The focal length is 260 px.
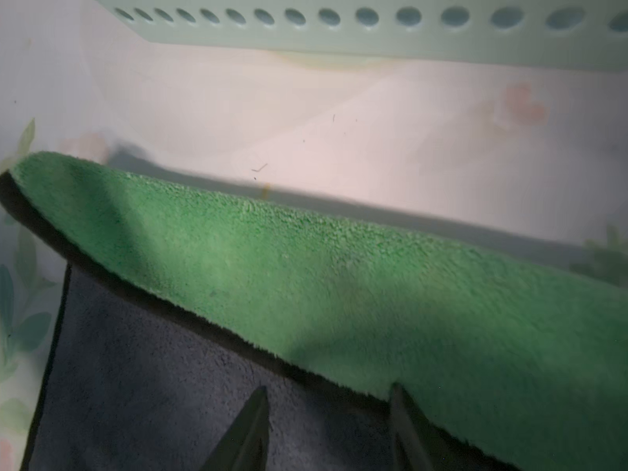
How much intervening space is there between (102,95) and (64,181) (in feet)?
0.217

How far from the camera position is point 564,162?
3.57 inches

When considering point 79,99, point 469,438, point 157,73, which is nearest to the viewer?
point 469,438

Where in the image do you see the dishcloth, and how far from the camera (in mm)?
(309,285), 109 mm

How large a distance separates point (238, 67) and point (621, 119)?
16.2 centimetres

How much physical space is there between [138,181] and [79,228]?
0.051 metres

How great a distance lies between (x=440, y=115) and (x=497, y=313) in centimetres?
7.3

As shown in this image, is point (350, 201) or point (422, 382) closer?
point (422, 382)

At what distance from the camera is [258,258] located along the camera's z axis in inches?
4.66

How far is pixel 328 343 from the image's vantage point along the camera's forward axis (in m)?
0.109

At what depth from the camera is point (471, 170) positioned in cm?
10.1

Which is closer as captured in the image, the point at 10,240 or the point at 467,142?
the point at 467,142

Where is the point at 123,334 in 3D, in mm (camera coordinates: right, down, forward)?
(-109, 53, 153)

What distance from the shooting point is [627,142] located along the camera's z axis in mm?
86

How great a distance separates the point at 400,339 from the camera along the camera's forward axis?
96 millimetres

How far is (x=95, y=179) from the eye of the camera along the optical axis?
14.6 centimetres

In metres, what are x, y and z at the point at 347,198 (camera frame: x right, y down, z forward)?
(0.015, -0.015, 0.116)

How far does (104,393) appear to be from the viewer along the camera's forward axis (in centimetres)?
15.3
